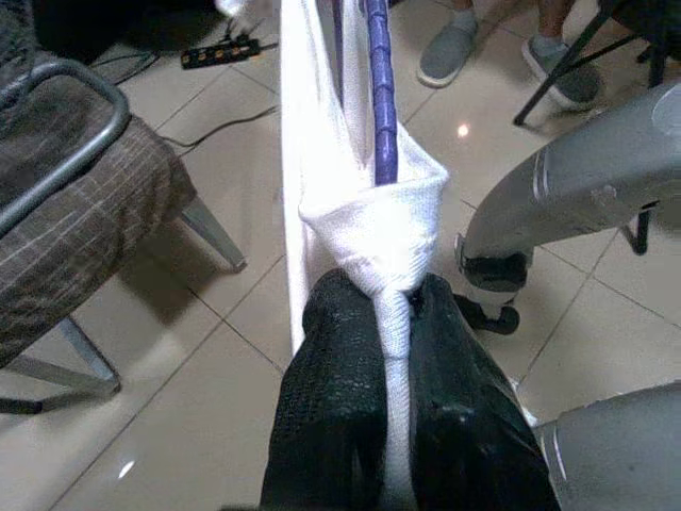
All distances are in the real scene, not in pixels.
Q: What is the distance between the spot at (81,92) and the spot at (39,128), measured point to point?
A: 8.3 centimeters
Q: Tell me which of the spot at (532,31) and the spot at (236,367) is more distant from the lens.
A: The spot at (532,31)
Q: If I drew a straight line from the spot at (532,31) to the spot at (418,368), how long would it be?
A: 144.0 centimeters
Q: Could you tell me how far apart the spot at (498,383) and the spot at (236,367) really are?
A: 88.8 centimeters
Q: Work out which of the spot at (498,383) and the spot at (39,128) is closer to the camera.
A: The spot at (498,383)
Q: What's the camera's distance to the spot at (81,92)?
A: 66.8 centimeters
Q: When you look at this picture and think about how far things are from the camera, which would you say is nearer, the spot at (418,368) or the spot at (507,289)?
A: The spot at (418,368)
